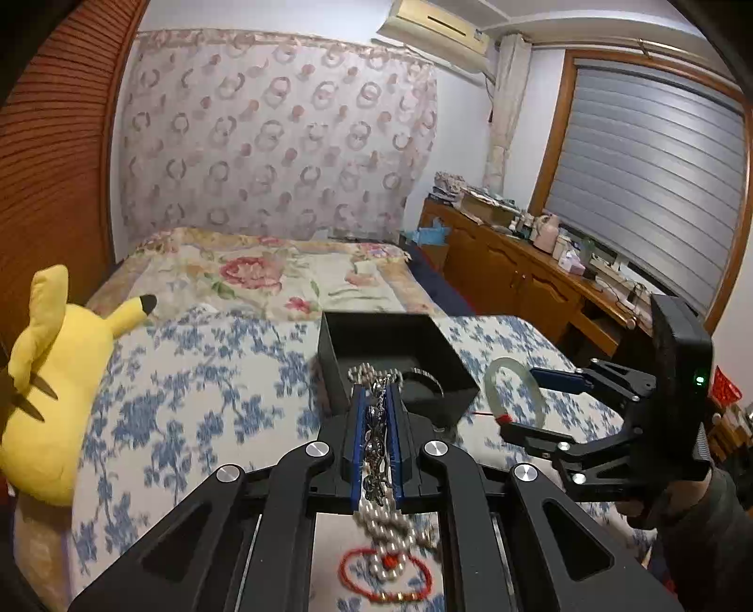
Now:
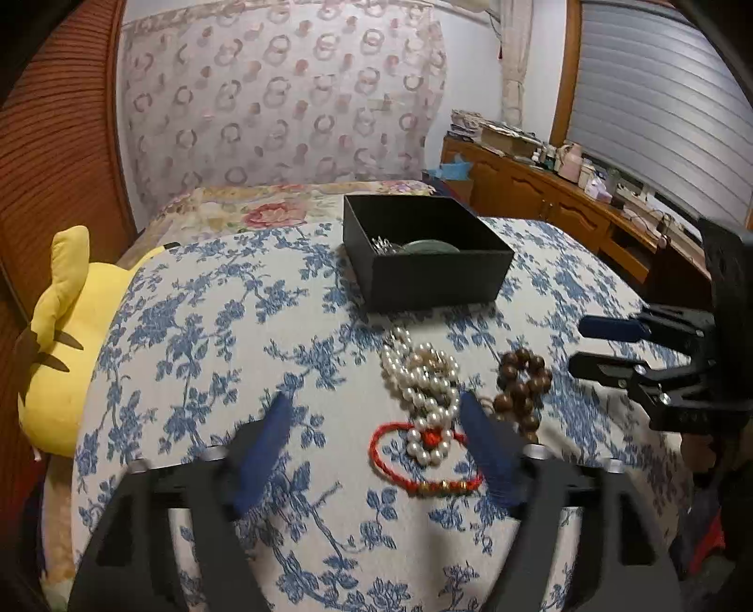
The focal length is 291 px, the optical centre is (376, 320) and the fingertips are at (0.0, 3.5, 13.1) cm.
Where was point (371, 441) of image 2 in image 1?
[340, 562]
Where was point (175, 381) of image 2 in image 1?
[164, 491]
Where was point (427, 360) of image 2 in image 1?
[390, 496]
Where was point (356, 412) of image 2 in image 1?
[328, 537]
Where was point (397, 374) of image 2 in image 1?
[363, 509]
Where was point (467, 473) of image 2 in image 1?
[418, 586]
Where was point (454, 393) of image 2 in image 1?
[411, 525]
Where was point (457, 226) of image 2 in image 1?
[427, 345]
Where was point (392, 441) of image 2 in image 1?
[357, 562]
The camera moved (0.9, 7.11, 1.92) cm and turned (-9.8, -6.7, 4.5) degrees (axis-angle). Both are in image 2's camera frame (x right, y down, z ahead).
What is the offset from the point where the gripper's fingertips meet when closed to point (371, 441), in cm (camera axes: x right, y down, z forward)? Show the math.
Match in image 1: (340, 562)
Lens distortion: too large to triangulate
Depth ≈ 15.6 cm
Right of the camera ≈ -0.3 cm
Down from the camera ≈ 6.9 cm
From the fingertips = (right, down, depth) − fingertips = (-0.3, 6.9, 15.6) − (0.0, 3.5, 13.1) = (-0.3, 3.4, 2.5) cm
Between the fingers? no
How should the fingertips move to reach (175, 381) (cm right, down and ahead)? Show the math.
Match in image 1: (164, 491)
Lens distortion: too large to triangulate
Depth ≈ 16.8 cm
Right of the camera ≈ -14.3 cm
Down from the camera ≈ 4.4 cm
From the fingertips = (right, down, depth) − fingertips = (-14.3, 4.4, 16.8) − (0.0, 3.5, 13.1) = (-14.3, 0.9, 3.7) cm
Between the fingers? no
